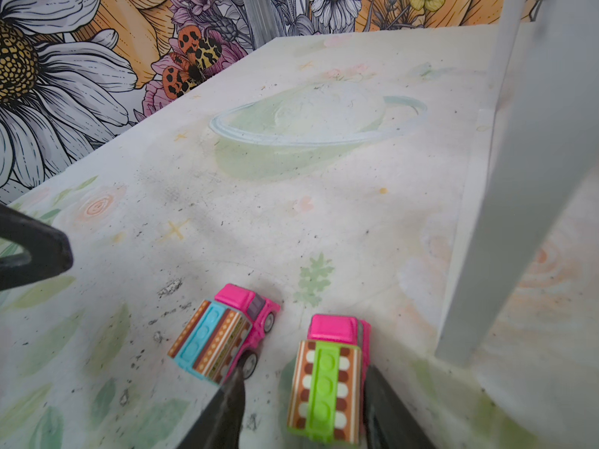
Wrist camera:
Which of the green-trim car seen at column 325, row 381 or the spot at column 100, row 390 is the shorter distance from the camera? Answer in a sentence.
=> The green-trim car seen at column 325, row 381 is closest.
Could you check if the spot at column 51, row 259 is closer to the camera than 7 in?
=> Yep.
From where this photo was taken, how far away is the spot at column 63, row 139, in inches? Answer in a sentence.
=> The camera is 17.0 in from the spot at column 63, row 139.
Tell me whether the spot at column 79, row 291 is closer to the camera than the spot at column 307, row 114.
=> Yep.
